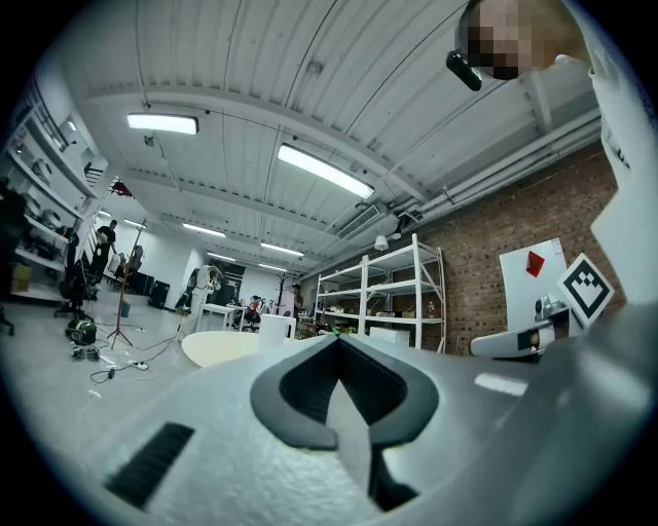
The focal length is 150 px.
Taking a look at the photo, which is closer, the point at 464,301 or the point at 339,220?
the point at 464,301

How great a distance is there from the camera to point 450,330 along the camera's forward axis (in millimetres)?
1593

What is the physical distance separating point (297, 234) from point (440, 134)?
3608mm

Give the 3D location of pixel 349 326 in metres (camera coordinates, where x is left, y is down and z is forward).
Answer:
(-0.380, 1.524, 3.498)

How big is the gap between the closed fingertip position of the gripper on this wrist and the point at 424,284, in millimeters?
1840

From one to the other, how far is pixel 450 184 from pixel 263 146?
2760 millimetres

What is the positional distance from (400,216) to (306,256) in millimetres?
3502

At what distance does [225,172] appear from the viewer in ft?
6.876

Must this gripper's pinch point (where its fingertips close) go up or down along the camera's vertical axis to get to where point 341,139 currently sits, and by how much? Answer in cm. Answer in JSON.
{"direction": "up", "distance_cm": 138.9}

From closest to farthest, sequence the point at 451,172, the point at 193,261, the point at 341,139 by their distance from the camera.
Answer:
1. the point at 341,139
2. the point at 451,172
3. the point at 193,261

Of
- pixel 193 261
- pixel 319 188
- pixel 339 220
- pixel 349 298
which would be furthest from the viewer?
pixel 193 261

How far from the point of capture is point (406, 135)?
4.568 feet

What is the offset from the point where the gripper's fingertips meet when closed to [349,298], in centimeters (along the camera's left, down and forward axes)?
(-39.6, 86.7, 370.8)

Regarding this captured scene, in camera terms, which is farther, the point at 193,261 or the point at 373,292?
the point at 193,261

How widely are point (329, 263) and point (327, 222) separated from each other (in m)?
2.063

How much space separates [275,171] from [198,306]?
2817mm

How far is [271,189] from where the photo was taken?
2.511m

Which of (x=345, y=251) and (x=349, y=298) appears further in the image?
(x=345, y=251)

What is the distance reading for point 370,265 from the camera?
2545 millimetres

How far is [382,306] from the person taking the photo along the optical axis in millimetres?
2705

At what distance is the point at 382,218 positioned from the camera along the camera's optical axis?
8.144 ft

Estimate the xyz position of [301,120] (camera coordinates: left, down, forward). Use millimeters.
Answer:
(316, -1435, 1237)

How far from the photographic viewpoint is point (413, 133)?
134.6 cm

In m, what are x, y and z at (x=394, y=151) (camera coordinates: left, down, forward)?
(-0.766, -1.383, 1.629)

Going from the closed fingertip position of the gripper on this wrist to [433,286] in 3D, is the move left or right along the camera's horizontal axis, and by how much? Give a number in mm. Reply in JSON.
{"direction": "right", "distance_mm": 1219}

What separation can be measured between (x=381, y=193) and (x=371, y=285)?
1793mm

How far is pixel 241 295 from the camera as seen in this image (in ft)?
15.635
